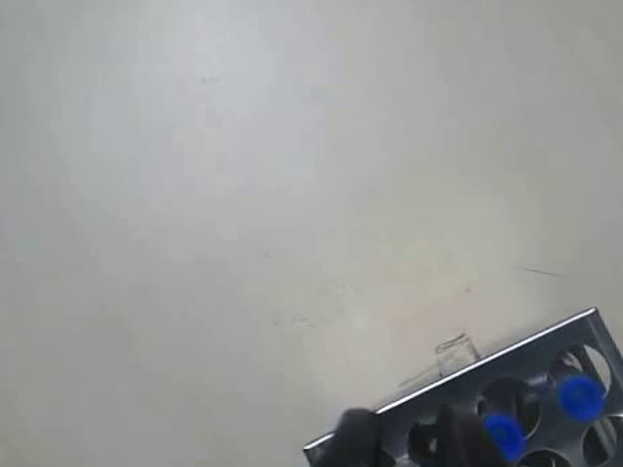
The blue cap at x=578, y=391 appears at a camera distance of 192 millimetres.
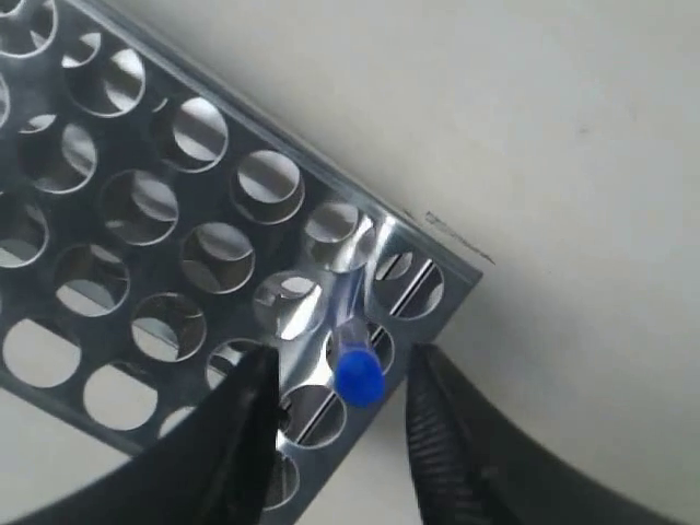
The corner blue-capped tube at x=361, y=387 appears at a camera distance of 135 millimetres.
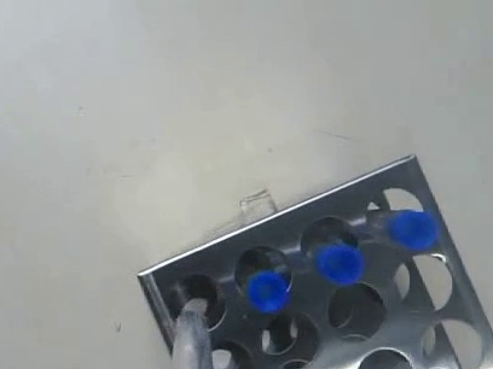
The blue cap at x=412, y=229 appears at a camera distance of 179 millimetres.
